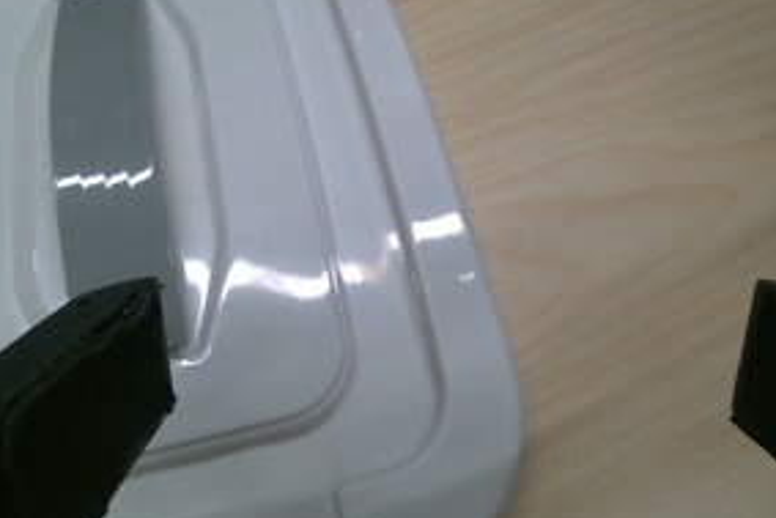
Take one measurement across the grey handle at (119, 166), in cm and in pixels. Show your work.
Actual span ≈ 2.5 cm
Opposite edges: (52, 174), (158, 163)
Span in the image = √((158 - 52)² + (174 - 163)²) = 107 px
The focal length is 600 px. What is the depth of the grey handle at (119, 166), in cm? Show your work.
Distance from the camera = focal length · actual span / span in the image = 600 · 2.5 / 107 = 14.0 cm
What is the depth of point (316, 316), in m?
0.154
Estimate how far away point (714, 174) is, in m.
0.177
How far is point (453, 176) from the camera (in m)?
0.169
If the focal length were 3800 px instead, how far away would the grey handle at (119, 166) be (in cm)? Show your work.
Distance from the camera = focal length · actual span / span in the image = 3800 · 2.5 / 107 = 88.8 cm
